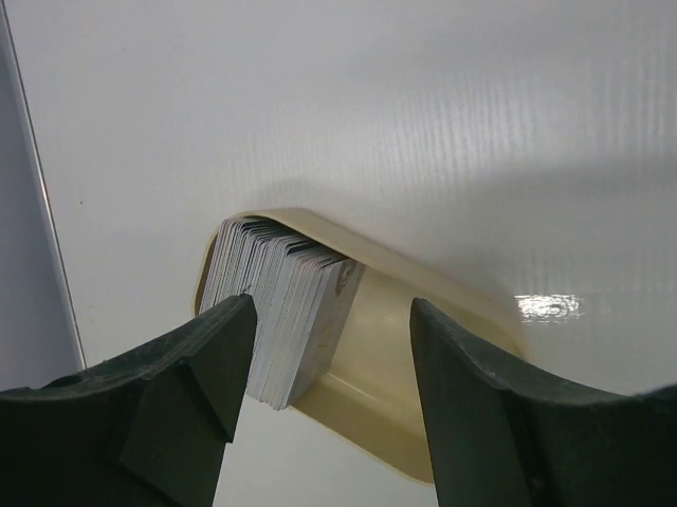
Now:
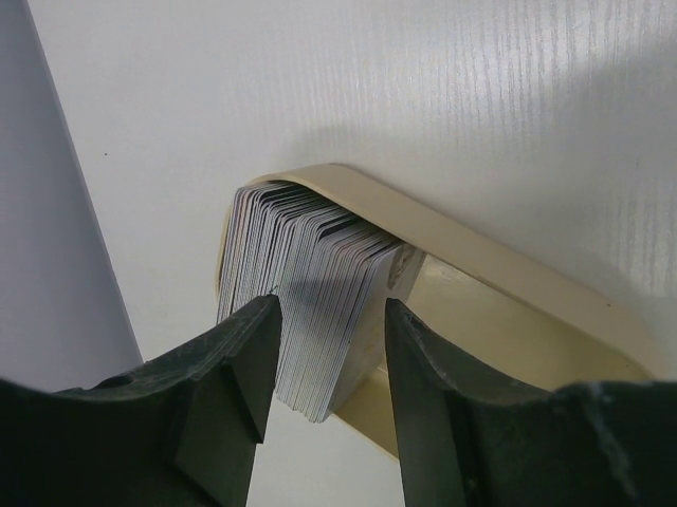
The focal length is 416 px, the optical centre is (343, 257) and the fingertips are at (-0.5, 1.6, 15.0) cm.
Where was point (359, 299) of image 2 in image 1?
[315, 301]
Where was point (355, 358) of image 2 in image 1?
[311, 354]
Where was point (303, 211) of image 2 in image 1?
[273, 236]
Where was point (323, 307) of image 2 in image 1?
[287, 309]
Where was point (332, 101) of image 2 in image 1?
[290, 163]
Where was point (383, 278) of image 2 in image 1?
[333, 285]
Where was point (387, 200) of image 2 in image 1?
[334, 231]
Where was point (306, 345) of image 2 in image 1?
[272, 343]
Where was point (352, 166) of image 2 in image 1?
[305, 209]
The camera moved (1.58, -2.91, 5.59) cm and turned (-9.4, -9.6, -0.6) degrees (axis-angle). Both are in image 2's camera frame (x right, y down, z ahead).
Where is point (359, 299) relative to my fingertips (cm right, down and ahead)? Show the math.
Same point in image 1: (315, 301)
Lens distortion: small
Without the rotation = (315, 301) rotated by (9.4, 9.6, 0.6) degrees = (385, 232)
Shift in y = 232 − 299 = -67 px
Pixels from centre = 232 − 257 = -25 px
Depth = (focal length × move down − pixels from centre × move ahead) / shift = (416 × (-2.91) − (-25) × 5.59) / (-67) = (-1210.56 − (-139.75)) / (-67) = -1070.81 / (-67) = 16.0 cm
Right of the camera = (x − centre x) × depth / focal length = (359 − 343) × 16.0 / 416 = 0.6 cm
Down from the camera = (y − centre y) × depth / focal length = (299 − 257) × 16.0 / 416 = 1.6 cm
Offset = (right, down, depth) − fingertips = (0.6, 1.6, 16.0) − (-0.5, 1.6, 15.0) = (1.1, 0.0, 1.0) cm
Would closing now pinch that exact spot? maybe
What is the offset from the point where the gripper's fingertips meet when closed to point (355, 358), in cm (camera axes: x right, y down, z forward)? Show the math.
Same point in image 1: (311, 354)
Lens distortion: small
Without the rotation = (311, 354) rotated by (9.4, 9.6, 0.6) degrees = (380, 284)
Shift in y = 284 − 358 = -74 px
Pixels from centre = 284 − 257 = 27 px
Depth = (focal length × move down − pixels from centre × move ahead) / shift = (416 × (-2.91) − 27 × 5.59) / (-74) = (-1210.56 − 150.93) / (-74) = -1361.49 / (-74) = 18.4 cm
Right of the camera = (x − centre x) × depth / focal length = (355 − 343) × 18.4 / 416 = 0.5 cm
Down from the camera = (y − centre y) × depth / focal length = (358 − 257) × 18.4 / 416 = 4.5 cm
Offset = (right, down, depth) − fingertips = (0.5, 4.5, 18.4) − (-0.5, 1.6, 15.0) = (1.0, 2.9, 3.4) cm
Would closing now pinch that exact spot? no
